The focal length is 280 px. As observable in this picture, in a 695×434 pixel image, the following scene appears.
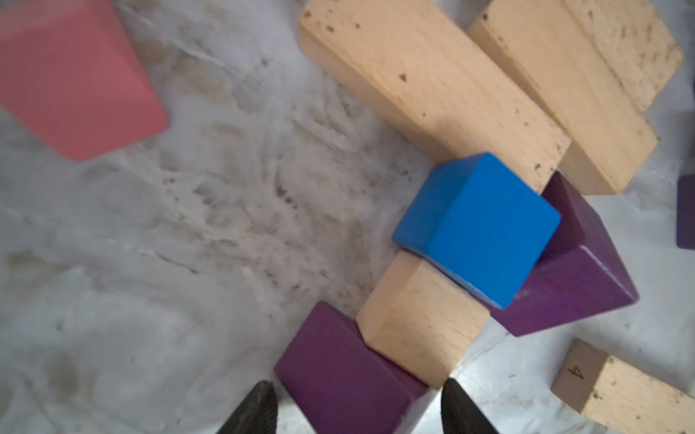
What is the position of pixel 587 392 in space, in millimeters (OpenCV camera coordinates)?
(87, 60, 95)

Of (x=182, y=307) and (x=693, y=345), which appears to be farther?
(x=693, y=345)

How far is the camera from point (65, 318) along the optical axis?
8.2cm

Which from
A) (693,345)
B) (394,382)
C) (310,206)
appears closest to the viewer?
(394,382)

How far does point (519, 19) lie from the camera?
0.083 metres

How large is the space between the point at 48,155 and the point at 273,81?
2.45 inches

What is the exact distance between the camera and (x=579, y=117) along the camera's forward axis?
0.287ft

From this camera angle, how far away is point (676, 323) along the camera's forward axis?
116mm

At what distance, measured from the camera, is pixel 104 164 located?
82 millimetres

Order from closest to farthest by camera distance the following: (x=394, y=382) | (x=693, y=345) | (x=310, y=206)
(x=394, y=382) < (x=310, y=206) < (x=693, y=345)

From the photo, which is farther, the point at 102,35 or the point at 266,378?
the point at 266,378

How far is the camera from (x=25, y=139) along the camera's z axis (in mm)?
80

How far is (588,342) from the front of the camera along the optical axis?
0.359 feet

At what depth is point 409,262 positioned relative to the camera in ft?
0.264

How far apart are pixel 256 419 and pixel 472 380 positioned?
0.077 metres

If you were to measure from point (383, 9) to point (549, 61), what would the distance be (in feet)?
0.172

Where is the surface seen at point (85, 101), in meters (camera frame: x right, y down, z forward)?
(-0.065, -0.027, 0.075)

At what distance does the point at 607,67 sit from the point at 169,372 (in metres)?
0.163

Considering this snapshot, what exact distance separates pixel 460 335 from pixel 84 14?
0.116 m

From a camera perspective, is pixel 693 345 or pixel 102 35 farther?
pixel 693 345

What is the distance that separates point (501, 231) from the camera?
68 mm

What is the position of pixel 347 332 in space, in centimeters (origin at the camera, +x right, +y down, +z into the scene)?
(0.0, 3.1, 7.8)

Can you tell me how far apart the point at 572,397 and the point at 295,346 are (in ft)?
0.343
